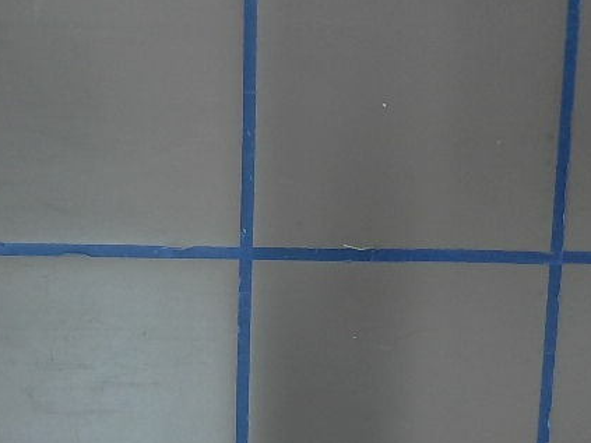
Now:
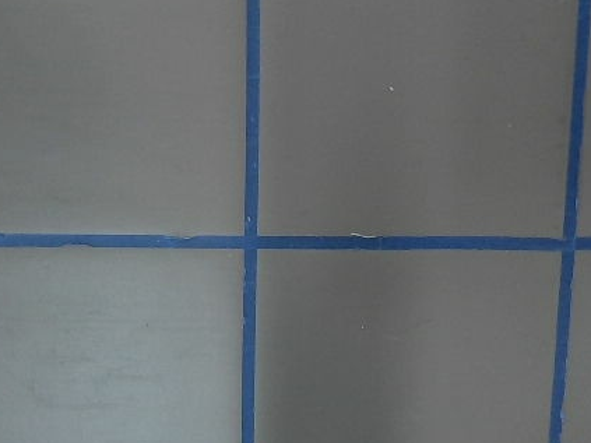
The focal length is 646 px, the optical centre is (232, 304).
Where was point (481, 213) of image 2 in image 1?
[471, 226]
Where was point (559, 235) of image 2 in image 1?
[547, 249]
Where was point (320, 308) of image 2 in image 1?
[314, 318]
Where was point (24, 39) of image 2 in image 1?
[26, 53]
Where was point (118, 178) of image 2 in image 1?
[116, 189]
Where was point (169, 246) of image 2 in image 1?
[166, 256]
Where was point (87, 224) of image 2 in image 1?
[86, 234]
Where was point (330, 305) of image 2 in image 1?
[323, 315]
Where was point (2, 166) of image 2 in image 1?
[3, 177]
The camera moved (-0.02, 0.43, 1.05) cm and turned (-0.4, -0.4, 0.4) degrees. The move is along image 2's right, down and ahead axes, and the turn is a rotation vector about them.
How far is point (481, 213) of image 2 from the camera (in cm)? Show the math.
Same point in image 1: (471, 226)
Lens distortion: small
Corrected for the turn = (471, 226) rotated by (0.4, 0.4, -0.4) degrees = (476, 220)
Parallax in y = 220 - 213 = 7 px, too small to triangulate
Depth by eye ~ 48.7 cm
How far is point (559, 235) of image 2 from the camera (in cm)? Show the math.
Same point in image 1: (547, 249)
Lens distortion: small
Corrected for the turn = (547, 249) rotated by (0.4, 0.4, -0.4) degrees = (552, 242)
Parallax in x = 552 - 559 = -7 px, too small to triangulate
Depth by eye ~ 48.8 cm
